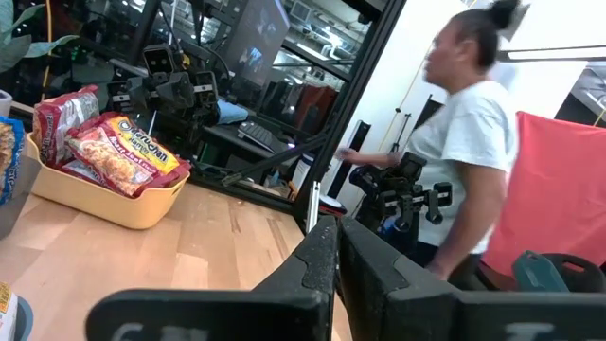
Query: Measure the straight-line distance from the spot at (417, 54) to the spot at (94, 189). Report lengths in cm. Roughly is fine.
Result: 354 cm.
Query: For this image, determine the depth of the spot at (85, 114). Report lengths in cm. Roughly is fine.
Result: 46 cm.
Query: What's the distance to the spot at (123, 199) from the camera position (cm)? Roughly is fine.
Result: 43 cm.
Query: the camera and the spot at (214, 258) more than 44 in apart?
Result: No.
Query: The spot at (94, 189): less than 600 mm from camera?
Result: Yes.
